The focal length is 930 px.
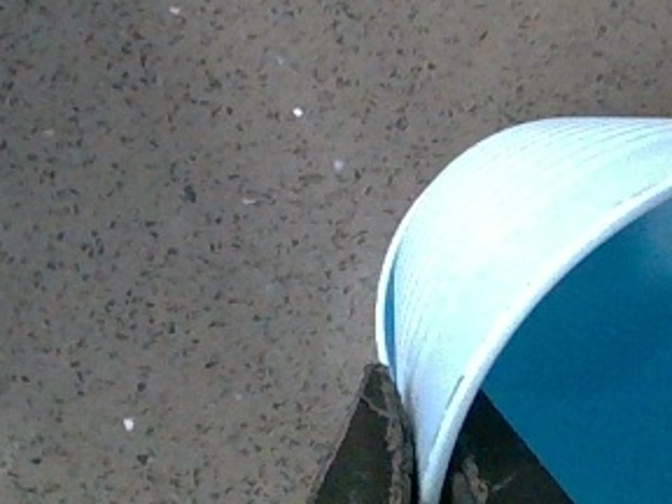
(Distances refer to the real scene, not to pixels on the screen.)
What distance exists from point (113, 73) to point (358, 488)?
0.670 feet

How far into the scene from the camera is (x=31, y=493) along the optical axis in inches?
9.79

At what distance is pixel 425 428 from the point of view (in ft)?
0.290

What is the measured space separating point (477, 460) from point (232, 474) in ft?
0.591

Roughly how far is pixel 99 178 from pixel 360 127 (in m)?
0.075

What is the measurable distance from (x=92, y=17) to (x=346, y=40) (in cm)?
7.3

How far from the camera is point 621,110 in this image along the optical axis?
272 mm

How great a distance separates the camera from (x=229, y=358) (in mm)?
256

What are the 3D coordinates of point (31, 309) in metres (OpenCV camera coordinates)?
(-0.082, 0.015, 0.252)

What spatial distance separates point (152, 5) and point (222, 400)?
11.3 centimetres

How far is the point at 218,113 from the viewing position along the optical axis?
0.261 m

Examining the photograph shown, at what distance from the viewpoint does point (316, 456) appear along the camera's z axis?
25.6 cm

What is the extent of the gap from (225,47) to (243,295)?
71mm

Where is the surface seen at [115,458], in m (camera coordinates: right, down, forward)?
(-0.059, 0.054, 0.251)

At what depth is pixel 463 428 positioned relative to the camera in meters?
0.086

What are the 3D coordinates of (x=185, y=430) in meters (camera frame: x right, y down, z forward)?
(-0.040, 0.047, 0.253)

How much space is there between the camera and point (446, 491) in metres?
0.084

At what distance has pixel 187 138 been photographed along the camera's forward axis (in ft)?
0.853
